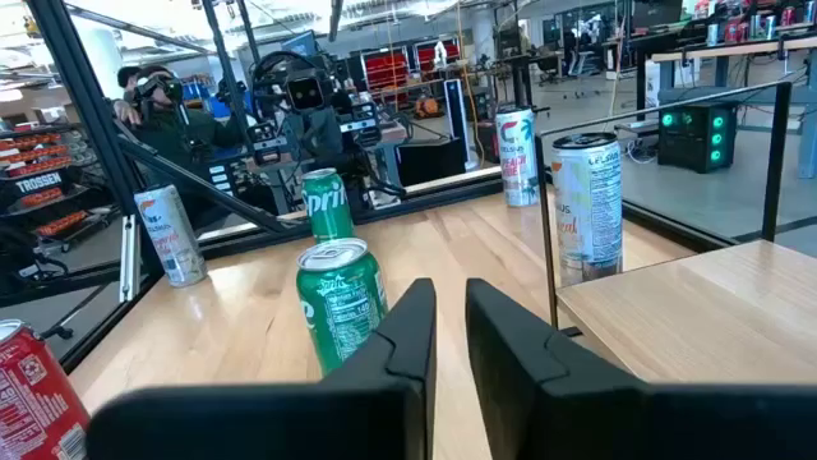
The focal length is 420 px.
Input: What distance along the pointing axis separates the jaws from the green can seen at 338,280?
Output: around 16.0 cm
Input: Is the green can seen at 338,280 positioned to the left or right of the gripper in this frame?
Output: left
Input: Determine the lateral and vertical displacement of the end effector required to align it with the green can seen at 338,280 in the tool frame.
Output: 5.9 cm to the left and 7.8 cm down
